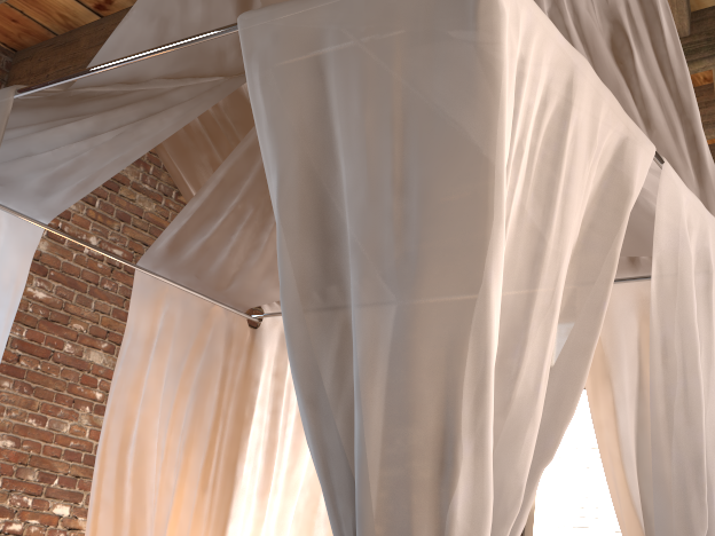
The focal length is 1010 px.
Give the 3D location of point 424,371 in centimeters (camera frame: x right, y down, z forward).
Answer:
(12, 18, 174)

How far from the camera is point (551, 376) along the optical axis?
2.09 m

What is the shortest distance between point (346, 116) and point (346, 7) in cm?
25

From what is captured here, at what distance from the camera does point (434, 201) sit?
184 cm

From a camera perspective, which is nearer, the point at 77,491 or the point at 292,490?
the point at 292,490

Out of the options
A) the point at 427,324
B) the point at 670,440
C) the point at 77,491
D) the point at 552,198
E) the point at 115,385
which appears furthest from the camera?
the point at 77,491

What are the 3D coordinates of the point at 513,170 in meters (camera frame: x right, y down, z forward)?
(0.31, -0.20, 2.02)

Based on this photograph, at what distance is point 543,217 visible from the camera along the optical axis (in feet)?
6.73

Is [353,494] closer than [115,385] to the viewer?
Yes

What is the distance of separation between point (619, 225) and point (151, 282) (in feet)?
7.67

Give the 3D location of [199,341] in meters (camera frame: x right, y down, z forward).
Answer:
(-0.66, 0.31, 4.32)

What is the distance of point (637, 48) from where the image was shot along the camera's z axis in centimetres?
295

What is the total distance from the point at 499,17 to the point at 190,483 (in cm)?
285

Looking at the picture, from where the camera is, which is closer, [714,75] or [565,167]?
[565,167]

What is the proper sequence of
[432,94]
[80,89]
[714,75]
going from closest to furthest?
[432,94] → [80,89] → [714,75]

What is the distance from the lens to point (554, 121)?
2127mm

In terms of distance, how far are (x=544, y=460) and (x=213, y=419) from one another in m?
2.65

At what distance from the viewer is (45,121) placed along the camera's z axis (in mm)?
3283

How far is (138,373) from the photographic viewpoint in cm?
405

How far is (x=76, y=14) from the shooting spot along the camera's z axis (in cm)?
492

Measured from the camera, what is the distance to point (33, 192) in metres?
3.65

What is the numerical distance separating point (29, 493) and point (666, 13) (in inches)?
150

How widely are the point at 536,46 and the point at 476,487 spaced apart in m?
0.93
